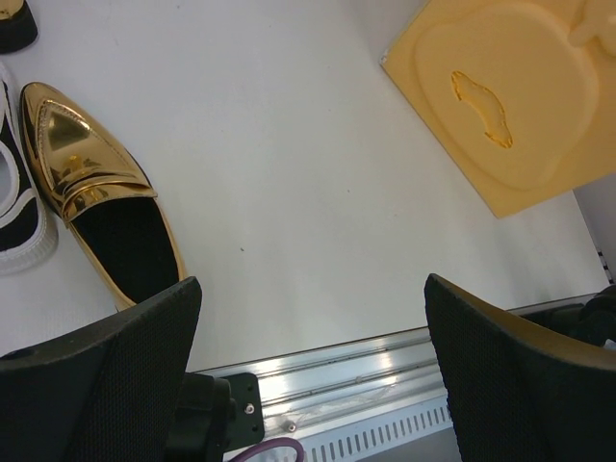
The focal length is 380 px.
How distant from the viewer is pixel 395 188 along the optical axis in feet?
1.938

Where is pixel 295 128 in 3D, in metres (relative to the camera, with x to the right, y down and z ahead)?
(-0.025, -0.152, 0.549)

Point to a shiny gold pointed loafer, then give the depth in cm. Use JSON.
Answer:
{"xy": [91, 192], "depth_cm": 33.2}

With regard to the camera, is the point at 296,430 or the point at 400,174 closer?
the point at 296,430

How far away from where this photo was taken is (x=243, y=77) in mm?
540

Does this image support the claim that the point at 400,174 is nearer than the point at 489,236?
Yes

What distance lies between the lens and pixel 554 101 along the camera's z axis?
0.550 metres

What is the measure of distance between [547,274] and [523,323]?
0.690m

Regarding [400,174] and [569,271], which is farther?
[569,271]

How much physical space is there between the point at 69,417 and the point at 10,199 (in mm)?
317

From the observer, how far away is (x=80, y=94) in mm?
437

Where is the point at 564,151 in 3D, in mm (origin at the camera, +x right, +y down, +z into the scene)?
(373, -121, 554)

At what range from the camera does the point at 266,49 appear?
1.883ft

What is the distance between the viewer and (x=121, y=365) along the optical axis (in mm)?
88

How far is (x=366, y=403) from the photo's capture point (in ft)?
1.505

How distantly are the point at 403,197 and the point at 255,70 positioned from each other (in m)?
0.295

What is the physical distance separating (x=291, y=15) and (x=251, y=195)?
342 mm

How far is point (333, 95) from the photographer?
1.967 ft
